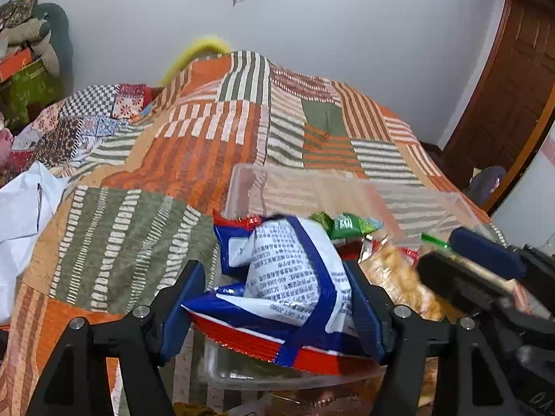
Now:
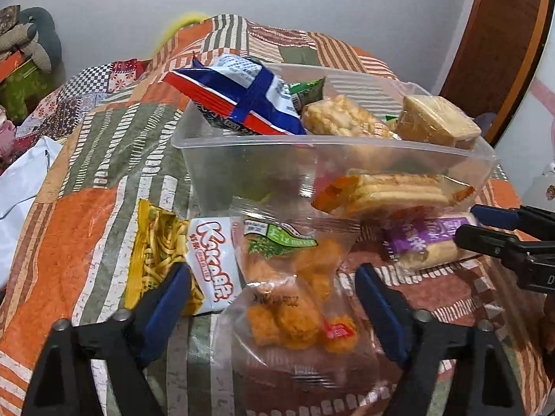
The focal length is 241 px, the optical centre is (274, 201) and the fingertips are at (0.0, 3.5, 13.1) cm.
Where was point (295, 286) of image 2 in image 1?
out of view
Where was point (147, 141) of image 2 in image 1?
[152, 262]
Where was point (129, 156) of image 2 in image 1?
[131, 279]
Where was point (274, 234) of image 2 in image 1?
out of view
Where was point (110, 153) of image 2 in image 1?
[108, 266]
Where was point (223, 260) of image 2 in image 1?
out of view
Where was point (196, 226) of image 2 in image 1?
out of view
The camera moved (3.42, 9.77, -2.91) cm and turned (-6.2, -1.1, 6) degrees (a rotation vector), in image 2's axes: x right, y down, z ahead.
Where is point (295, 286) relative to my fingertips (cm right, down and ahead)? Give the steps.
In image 1: out of view, so can't triangulate
Estimated depth ≈ 10.3 cm
Right of the camera ≈ 0.9 cm
Down from the camera ≈ 3.8 cm
From the fingertips = (right, down, depth) − fingertips = (0.9, 3.8, 10.3) − (0.0, 3.5, 13.1) = (0.9, 0.3, -2.8) cm
Would the fingertips close on that exact spot? maybe
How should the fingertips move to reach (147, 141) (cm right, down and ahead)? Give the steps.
In image 1: (152, 262)
Lens distortion: too large to triangulate
Estimated depth ≈ 20.4 cm
Right of the camera ≈ -12.2 cm
Down from the camera ≈ -5.8 cm
From the fingertips = (right, down, depth) − fingertips = (-12.2, -5.8, 20.4) − (0.0, 3.5, 13.1) = (-12.2, -9.3, 7.3) cm
Would the fingertips close on that exact spot? no
